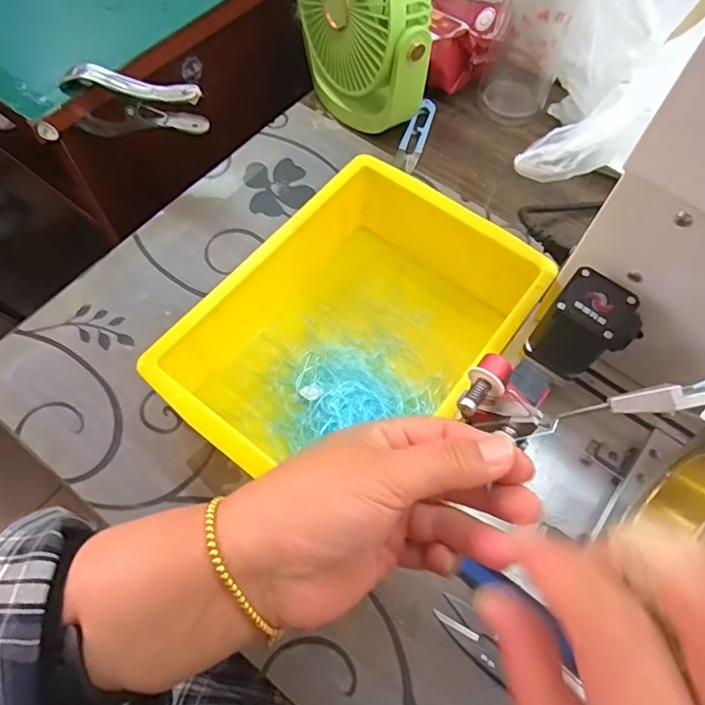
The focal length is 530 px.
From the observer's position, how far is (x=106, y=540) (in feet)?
0.766

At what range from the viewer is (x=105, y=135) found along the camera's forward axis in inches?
18.54

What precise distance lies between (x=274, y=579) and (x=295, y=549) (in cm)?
1.7

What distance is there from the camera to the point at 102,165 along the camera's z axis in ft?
1.673

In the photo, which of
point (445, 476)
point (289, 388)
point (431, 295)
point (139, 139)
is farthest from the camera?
point (139, 139)

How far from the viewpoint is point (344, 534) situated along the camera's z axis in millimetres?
208

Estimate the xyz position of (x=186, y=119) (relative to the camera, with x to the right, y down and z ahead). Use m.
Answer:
(-0.145, -0.205, 0.463)

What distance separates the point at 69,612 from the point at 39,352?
260 mm

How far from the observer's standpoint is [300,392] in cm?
39.3

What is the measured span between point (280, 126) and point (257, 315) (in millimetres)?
238

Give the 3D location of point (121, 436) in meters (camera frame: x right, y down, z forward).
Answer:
(-0.170, 0.062, 0.387)

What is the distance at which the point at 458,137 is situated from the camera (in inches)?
21.19

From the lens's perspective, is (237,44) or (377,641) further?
(237,44)

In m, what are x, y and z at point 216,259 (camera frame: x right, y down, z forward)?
(-0.119, -0.081, 0.459)

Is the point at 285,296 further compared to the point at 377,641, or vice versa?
the point at 285,296

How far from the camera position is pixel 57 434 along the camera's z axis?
0.392 m

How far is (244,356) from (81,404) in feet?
0.418

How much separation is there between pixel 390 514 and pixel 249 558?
58mm

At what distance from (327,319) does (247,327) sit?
0.065 m

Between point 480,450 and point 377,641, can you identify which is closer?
point 480,450

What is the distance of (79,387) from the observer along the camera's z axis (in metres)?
0.406

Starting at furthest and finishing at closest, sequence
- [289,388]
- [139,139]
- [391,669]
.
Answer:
[139,139]
[289,388]
[391,669]

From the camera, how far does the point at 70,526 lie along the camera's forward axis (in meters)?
0.242
